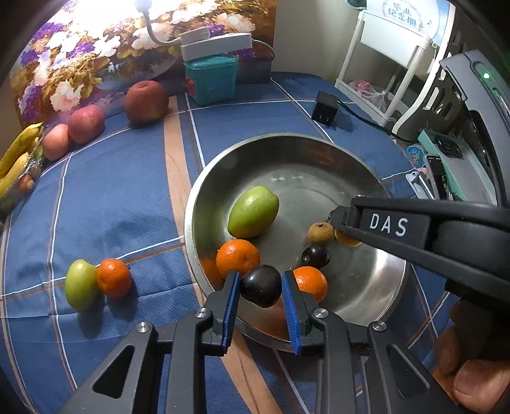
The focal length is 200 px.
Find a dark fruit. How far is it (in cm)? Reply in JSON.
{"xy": [261, 285], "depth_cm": 11.4}
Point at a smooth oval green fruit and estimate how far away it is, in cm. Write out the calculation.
Location: (254, 211)
Endpoints: (234, 236), (270, 191)
Size in the image = √((270 - 234)² + (236 - 191)²) = 58 px
Real size ≈ 5.2 cm
Distance = focal length · real size / size in the image = 200 · 5.2 / 58 = 17.9 cm
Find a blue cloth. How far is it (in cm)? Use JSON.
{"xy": [103, 202], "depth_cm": 18.4}
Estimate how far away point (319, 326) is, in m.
0.072
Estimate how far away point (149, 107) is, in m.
0.225
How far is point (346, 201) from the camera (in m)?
0.225
